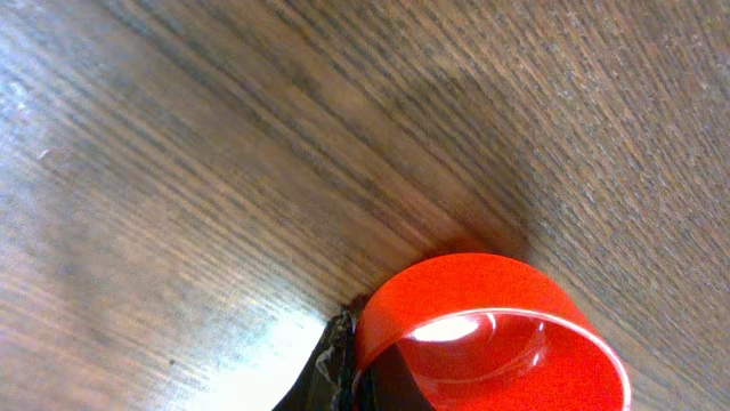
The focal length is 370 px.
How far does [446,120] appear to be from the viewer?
82 millimetres

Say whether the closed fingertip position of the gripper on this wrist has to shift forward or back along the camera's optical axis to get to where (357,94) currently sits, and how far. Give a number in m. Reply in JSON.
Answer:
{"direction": "back", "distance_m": 0.018}

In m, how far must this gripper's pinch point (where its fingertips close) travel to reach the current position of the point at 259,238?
0.04

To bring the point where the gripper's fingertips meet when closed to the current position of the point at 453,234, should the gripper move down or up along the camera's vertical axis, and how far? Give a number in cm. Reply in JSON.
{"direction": "up", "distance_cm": 2.6}

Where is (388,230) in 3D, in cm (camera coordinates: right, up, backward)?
(0.5, -0.6, -9.1)

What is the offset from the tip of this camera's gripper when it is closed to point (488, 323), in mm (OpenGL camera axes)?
(35, 1, -7)

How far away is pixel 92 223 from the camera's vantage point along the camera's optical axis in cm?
8.0

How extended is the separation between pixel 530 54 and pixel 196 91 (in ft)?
0.23

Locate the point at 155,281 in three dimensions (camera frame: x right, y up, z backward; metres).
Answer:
(-0.050, -0.018, -0.088)

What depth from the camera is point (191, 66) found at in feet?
0.23

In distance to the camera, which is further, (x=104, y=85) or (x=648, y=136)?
(x=648, y=136)

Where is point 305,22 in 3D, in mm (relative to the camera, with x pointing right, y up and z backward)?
(-12, 35, -71)

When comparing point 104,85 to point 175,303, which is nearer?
point 104,85

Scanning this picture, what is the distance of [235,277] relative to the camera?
0.09 m

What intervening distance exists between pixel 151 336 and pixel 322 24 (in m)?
0.09

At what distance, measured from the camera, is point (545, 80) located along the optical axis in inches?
3.23

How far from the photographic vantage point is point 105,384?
98 millimetres

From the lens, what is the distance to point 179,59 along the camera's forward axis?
7.0cm

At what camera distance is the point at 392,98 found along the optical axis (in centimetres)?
7.9

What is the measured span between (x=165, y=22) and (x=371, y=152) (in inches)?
1.83

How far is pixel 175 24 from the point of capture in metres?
0.07

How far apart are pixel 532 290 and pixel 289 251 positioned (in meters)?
0.06

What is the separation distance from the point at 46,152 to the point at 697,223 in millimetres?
162

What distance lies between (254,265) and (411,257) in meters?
0.04
